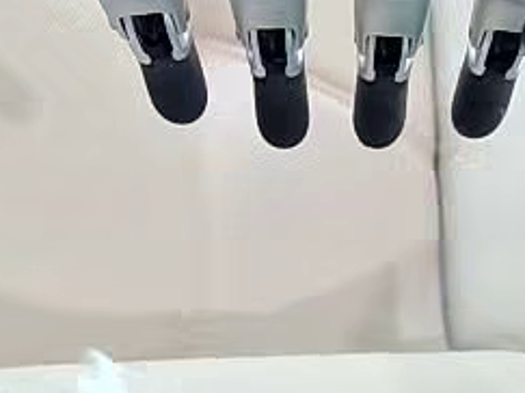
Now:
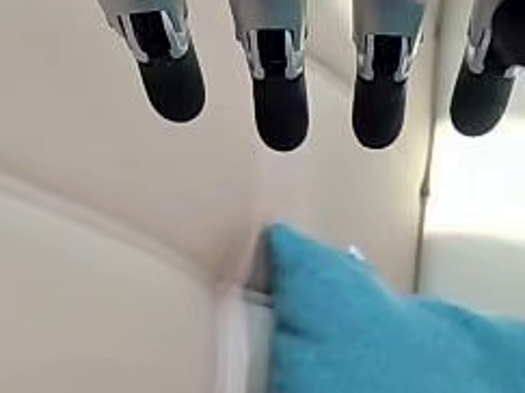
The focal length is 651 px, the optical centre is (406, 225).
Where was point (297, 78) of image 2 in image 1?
on the gripper
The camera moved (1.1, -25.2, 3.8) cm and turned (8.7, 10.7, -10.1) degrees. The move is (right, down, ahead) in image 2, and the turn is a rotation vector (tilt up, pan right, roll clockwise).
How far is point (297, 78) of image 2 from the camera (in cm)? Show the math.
In image 1: it moves with the camera, so can't triangulate
Depth: about 16.2 cm
